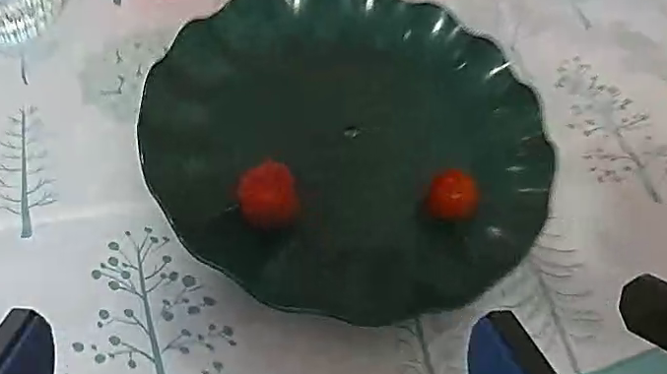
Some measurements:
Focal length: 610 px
Excluding the object nearer the left edge of the view, which one remains, the strawberry at pixel (268, 193) or the cherry tomato at pixel (451, 196)?
Answer: the cherry tomato
Which half of the picture would contain the cherry tomato at pixel (451, 196), left or right, after a flip that keeps the left and right edges where they are?
Answer: right
